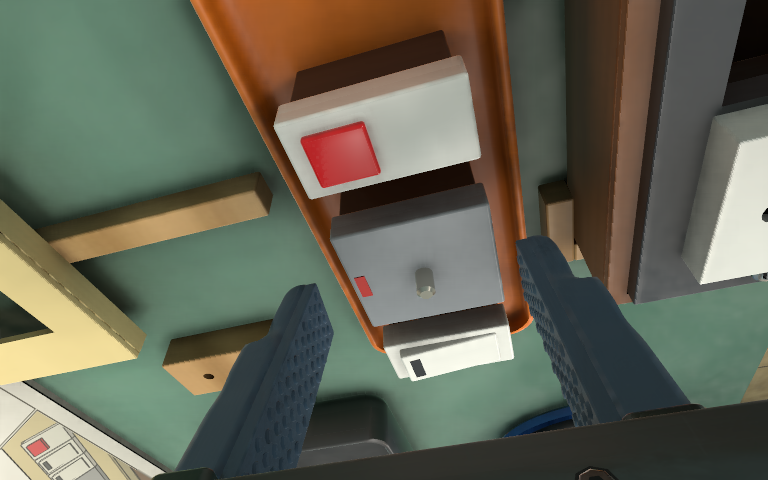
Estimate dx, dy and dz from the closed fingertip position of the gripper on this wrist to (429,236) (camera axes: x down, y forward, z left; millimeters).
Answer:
(-17, -5, -3)

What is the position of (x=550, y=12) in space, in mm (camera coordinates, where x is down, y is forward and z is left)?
(-65, 137, -48)

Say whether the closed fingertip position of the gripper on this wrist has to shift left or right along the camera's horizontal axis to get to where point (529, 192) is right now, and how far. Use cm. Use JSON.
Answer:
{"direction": "right", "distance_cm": 4.4}

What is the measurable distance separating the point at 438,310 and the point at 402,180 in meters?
0.049

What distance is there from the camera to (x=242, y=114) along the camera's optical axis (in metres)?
0.157

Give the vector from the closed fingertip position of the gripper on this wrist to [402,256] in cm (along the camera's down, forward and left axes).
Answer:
(-1.0, 0.0, 0.5)

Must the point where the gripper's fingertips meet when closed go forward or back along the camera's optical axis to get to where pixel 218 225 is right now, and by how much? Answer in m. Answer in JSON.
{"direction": "forward", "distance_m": 0.022}

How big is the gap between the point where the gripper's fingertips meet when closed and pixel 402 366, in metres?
0.058

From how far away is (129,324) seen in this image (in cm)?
20.8

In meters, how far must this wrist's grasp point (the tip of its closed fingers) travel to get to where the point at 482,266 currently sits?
0.022

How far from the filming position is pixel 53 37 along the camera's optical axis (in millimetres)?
138

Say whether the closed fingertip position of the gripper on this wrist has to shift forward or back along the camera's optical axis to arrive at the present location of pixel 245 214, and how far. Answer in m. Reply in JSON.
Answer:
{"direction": "forward", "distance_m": 0.019}

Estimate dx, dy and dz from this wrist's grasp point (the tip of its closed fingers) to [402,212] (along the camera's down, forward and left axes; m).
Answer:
(-0.024, -0.006, 0.006)

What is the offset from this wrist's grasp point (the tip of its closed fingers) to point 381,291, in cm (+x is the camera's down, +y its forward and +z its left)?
(0.2, 1.2, 1.2)

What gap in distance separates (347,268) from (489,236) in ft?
0.151

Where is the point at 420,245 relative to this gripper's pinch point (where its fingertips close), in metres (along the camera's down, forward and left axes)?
(-0.014, -0.003, 0.000)

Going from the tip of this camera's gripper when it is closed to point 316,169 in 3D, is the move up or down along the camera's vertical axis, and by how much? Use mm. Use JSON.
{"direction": "up", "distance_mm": 34}

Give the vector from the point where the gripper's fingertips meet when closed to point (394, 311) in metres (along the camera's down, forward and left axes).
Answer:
(0.010, 0.020, 0.007)

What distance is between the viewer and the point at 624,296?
0.160 metres

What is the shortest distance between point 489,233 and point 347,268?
0.152 feet
